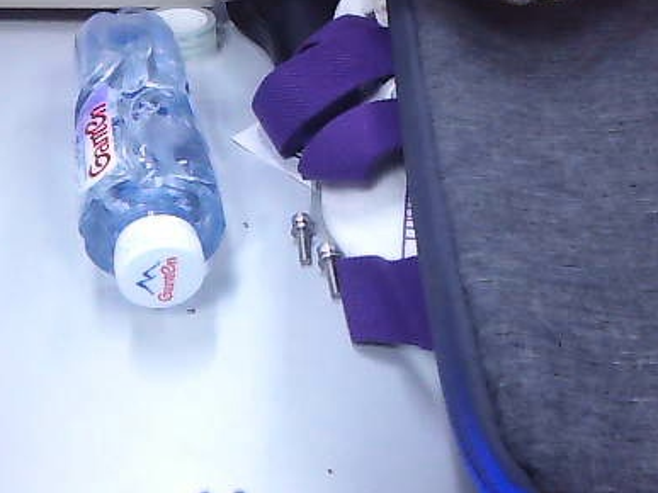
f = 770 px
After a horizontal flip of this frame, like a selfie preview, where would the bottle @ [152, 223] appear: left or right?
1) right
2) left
1
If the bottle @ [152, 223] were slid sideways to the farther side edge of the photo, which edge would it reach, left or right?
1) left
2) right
2
